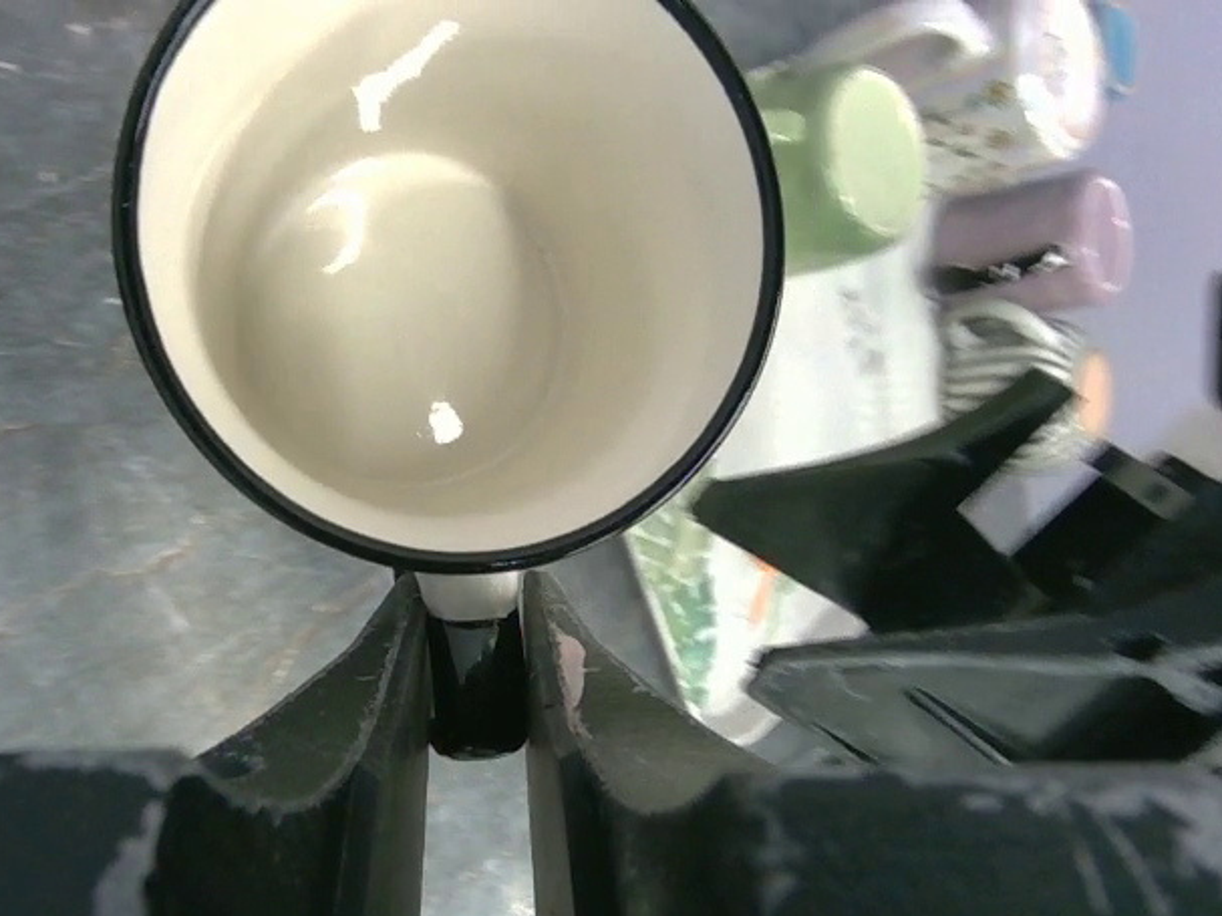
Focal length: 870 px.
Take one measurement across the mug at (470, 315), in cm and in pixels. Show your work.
Actual size ≈ 8.6 cm
Opposite edges: (127, 315), (776, 315)
Apparent size = 776 - 127 = 649 px
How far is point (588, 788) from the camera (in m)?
0.066
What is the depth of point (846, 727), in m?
0.204
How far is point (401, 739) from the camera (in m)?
0.081
